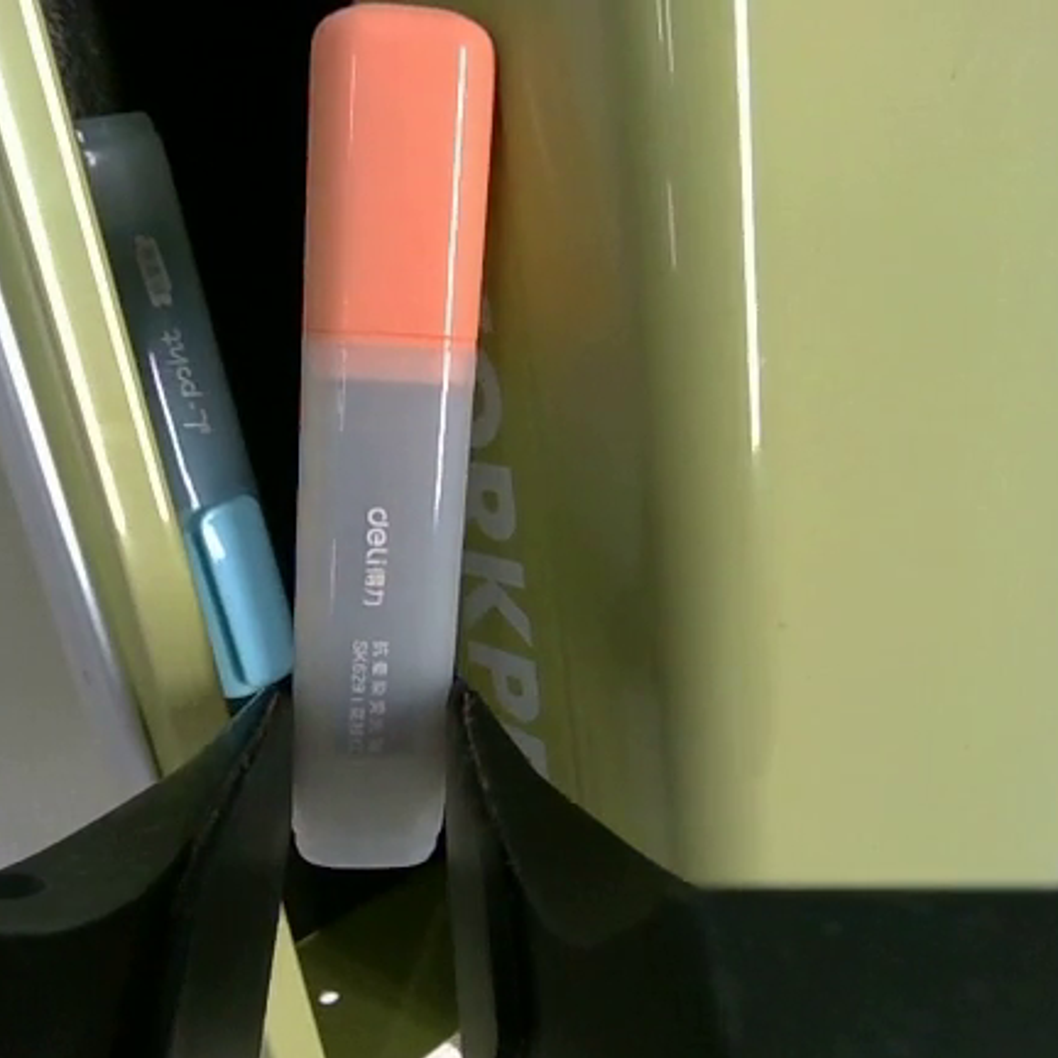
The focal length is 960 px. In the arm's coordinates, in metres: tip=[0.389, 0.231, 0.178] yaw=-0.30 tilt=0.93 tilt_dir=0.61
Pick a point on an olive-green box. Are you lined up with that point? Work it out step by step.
Olive-green box: at (851, 442)
Where the gripper would land if lowered straight down: (369, 709)
Offset right in the image ≈ 0.053 m
Offset up in the image ≈ 0.042 m
Image right, in the arm's axes = (cos(yaw), sin(yaw)) = (cos(-0.30), sin(-0.30)) = (0.955, -0.296)
Image up, in the arm's axes = (-sin(yaw), cos(yaw)) = (0.296, 0.955)
Move = offset right · image right + offset up · image up = 0.053 · (0.955, -0.296) + 0.042 · (0.296, 0.955) = (0.063, 0.024) m
New position = tip + move = (0.389, 0.231) + (0.063, 0.024) = (0.452, 0.255) m
Distance to move = √(0.063² + 0.024²) = 0.067 m
Lined up (within 0.02 m)? 0.067 ≥ 0.02, so no
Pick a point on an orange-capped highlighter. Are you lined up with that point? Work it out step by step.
Orange-capped highlighter: at (368, 527)
Where the gripper would land if lowered straight down: (369, 709)
Offset right in the image ≈ -0.006 m
Offset up in the image ≈ 0.030 m
Image right, in the arm's axes = (cos(yaw), sin(yaw)) = (cos(-0.30), sin(-0.30)) = (0.955, -0.296)
Image up, in the arm's axes = (-sin(yaw), cos(yaw)) = (0.296, 0.955)
Move = offset right · image right + offset up · image up = -0.006 · (0.955, -0.296) + 0.030 · (0.296, 0.955) = (0.003, 0.030) m
New position = tip + move = (0.389, 0.231) + (0.003, 0.030) = (0.392, 0.261) m
Distance to move = √(0.003² + 0.030²) = 0.030 m
Lined up (within 0.02 m)? 0.030 ≥ 0.02, so no
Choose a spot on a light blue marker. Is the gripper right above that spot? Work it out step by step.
Light blue marker: at (194, 417)
Where the gripper would land if lowered straight down: (369, 709)
Offset right in the image ≈ 0.002 m
Offset up in the image ≈ 0.044 m
Image right, in the arm's axes = (cos(yaw), sin(yaw)) = (cos(-0.30), sin(-0.30)) = (0.955, -0.296)
Image up, in the arm's axes = (-sin(yaw), cos(yaw)) = (0.296, 0.955)
Move = offset right · image right + offset up · image up = 0.002 · (0.955, -0.296) + 0.044 · (0.296, 0.955) = (0.015, 0.041) m
New position = tip + move = (0.389, 0.231) + (0.015, 0.041) = (0.404, 0.272) m
Distance to move = √(0.015² + 0.041²) = 0.044 m
Lined up (within 0.02 m)? 0.044 ≥ 0.02, so no
